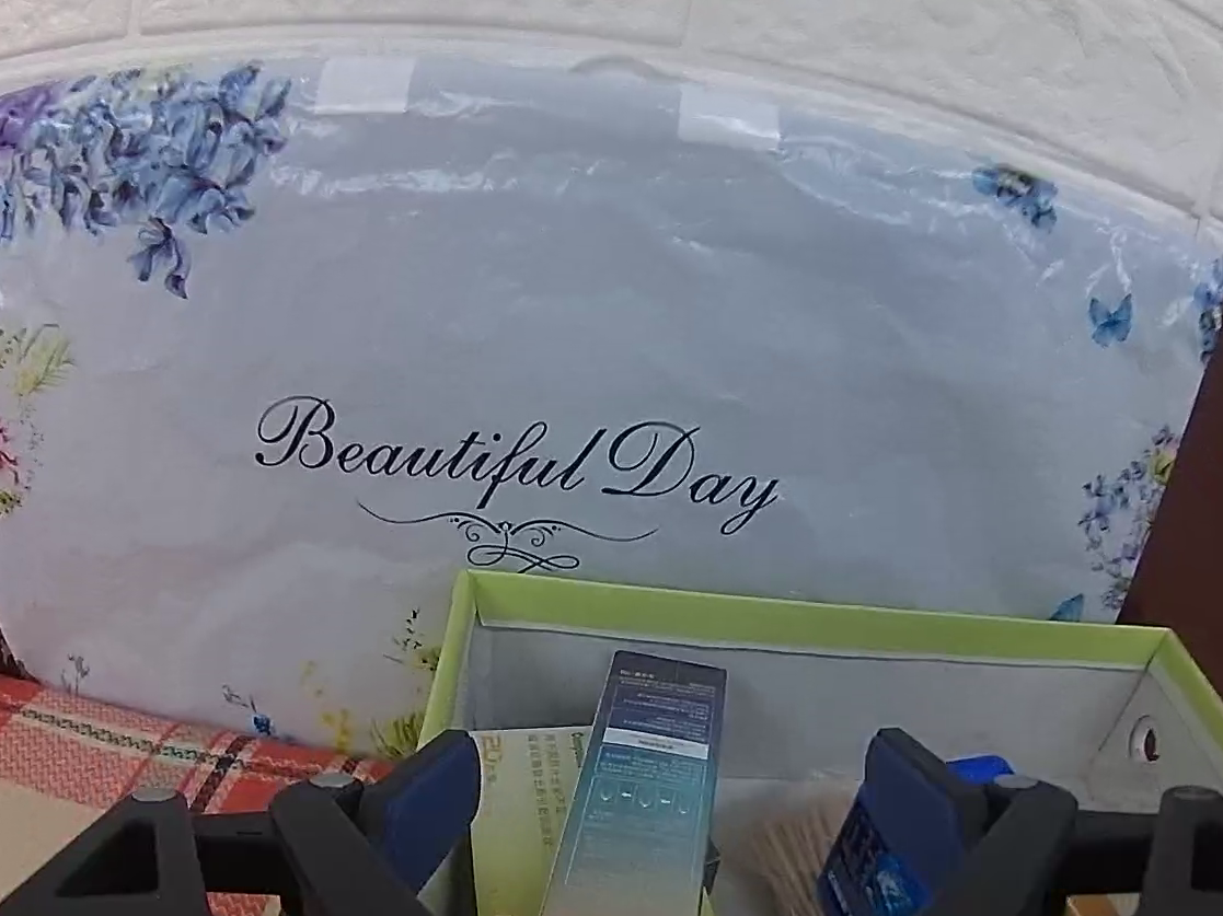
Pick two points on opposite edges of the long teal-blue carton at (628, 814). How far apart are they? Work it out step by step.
Real size ≈ 3.9 cm
Opposite edges: (571, 804), (711, 830)
Apparent size = √((711 - 571)² + (830 - 804)²) = 142 px
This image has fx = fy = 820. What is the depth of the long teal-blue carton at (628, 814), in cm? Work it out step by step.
Distance = focal length × real size / apparent size = 820 × 3.9 / 142 = 22.5 cm
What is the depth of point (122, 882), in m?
0.073
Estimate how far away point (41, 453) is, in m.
0.235
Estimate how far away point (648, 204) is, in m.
0.216
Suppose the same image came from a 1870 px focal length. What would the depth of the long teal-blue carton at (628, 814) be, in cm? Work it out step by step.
Distance = focal length × real size / apparent size = 1870 × 3.9 / 142 = 51.4 cm
